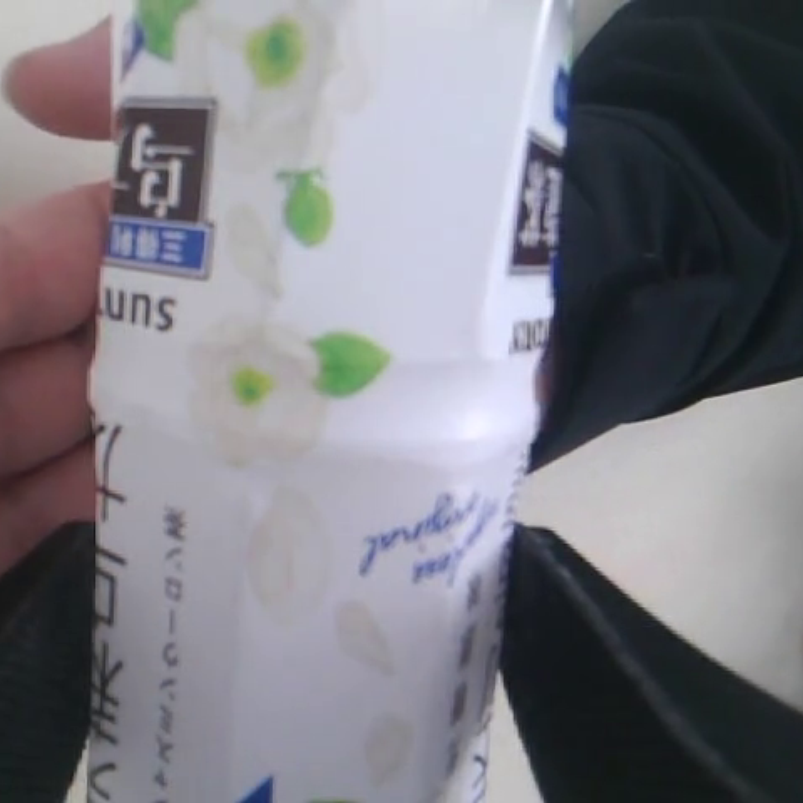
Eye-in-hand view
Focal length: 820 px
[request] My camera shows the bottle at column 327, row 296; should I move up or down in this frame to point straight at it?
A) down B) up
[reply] B
